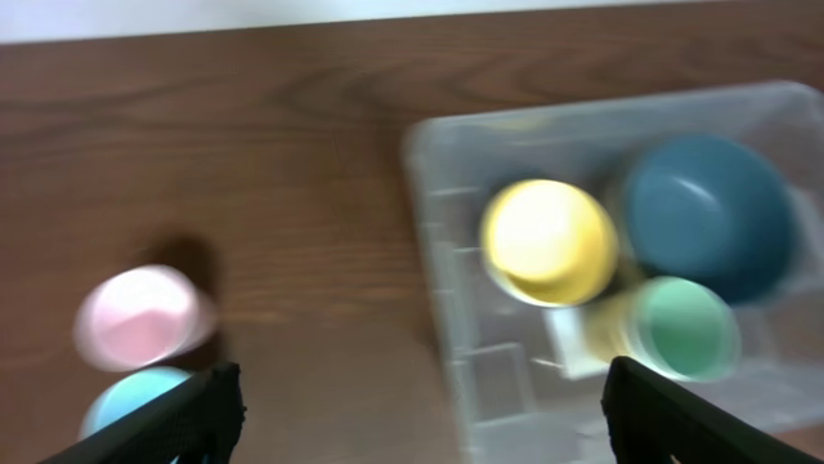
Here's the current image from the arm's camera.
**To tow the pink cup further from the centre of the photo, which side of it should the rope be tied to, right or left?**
Left

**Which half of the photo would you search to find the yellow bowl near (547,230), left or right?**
Right

